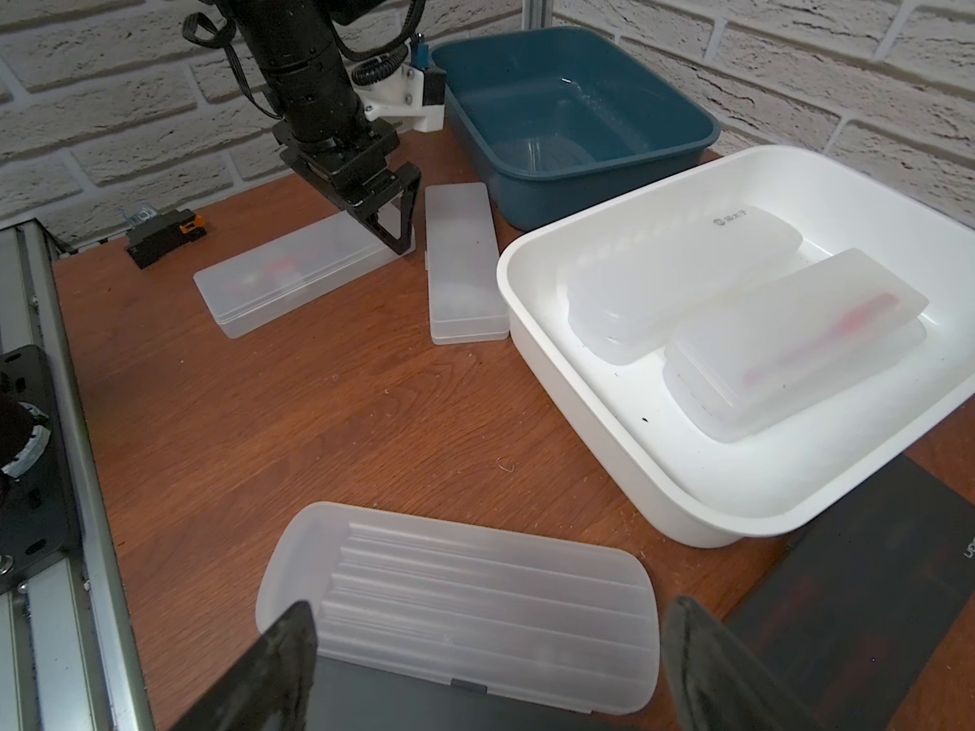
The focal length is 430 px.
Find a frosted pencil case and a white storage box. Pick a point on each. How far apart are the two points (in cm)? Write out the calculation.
Frosted pencil case: pixel (294, 277), depth: about 39.4 cm
White storage box: pixel (601, 413), depth: about 24.4 cm
Gap across the image: about 26.4 cm
Depth gap = 39.4 - 24.4 = 15.0 cm
Total distance = sqrt(gap across the image^2 + depth gap^2) = sqrt(26.4^2 + 15.0^2) = 30.4 cm
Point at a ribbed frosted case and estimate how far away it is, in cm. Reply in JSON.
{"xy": [459, 600], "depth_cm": 23.8}
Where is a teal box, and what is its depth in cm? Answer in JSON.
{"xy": [566, 99], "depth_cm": 64.1}
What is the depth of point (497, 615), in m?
0.233
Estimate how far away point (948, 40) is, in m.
0.385
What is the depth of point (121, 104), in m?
0.460
